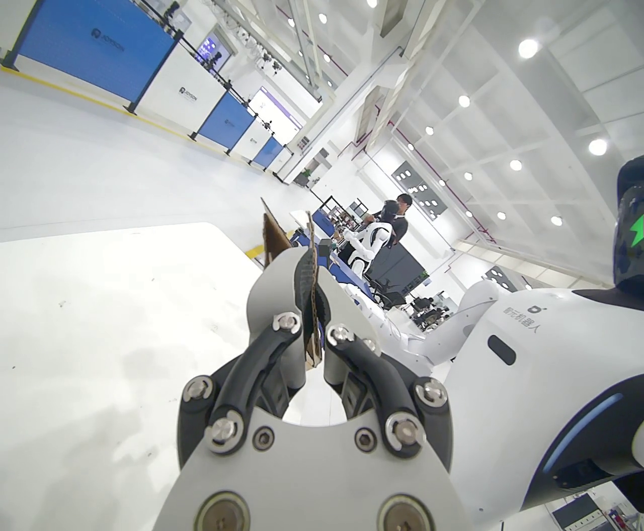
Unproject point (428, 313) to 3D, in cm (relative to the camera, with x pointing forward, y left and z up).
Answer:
(653.7, -314.3, -114.4)

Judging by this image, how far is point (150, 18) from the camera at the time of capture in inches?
92.51

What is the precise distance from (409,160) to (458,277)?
12.464ft

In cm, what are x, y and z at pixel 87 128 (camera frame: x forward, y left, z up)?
(206.1, 209.4, 132.4)

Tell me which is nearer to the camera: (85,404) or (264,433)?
(264,433)

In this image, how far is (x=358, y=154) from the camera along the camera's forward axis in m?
7.233

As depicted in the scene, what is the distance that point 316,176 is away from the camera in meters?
7.460

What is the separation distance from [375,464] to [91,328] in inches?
18.07

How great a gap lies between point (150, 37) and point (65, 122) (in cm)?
160.1

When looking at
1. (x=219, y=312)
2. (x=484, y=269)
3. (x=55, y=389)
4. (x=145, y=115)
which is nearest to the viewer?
(x=55, y=389)

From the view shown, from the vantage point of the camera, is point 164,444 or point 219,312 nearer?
point 164,444

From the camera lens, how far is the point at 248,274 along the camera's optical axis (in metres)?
0.841

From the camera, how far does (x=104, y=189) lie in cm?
169.5

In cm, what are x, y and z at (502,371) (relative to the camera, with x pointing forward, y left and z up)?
(35.2, -28.8, -15.2)

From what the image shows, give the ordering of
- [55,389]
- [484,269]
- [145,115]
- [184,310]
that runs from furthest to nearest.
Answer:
[484,269], [145,115], [184,310], [55,389]

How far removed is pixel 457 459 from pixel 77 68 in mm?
4041

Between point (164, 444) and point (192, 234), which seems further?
point (192, 234)

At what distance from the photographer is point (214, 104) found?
413.3 centimetres

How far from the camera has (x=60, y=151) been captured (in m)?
1.604

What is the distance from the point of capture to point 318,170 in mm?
7403

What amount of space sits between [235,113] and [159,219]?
151.40 inches

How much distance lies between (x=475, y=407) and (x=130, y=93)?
4458mm

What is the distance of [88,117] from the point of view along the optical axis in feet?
7.296
